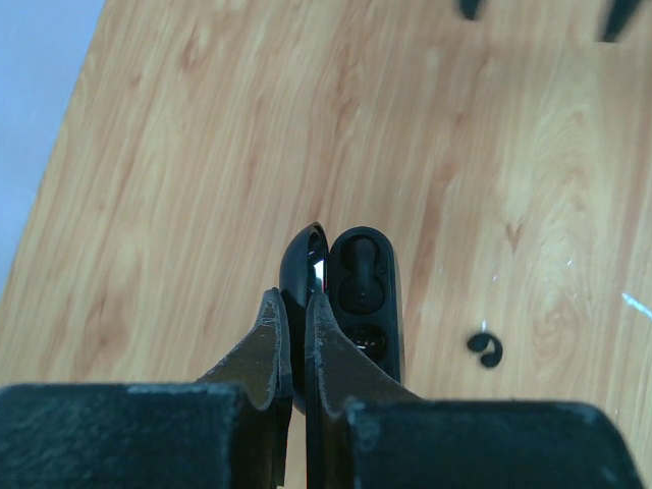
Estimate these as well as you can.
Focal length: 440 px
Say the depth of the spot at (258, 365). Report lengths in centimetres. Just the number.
8.5
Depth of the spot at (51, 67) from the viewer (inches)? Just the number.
18.9
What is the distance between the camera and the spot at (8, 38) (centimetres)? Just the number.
43.2
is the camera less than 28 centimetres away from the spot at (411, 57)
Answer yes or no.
no
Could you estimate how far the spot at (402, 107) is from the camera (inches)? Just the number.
15.8
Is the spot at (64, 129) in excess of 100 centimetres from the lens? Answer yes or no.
no
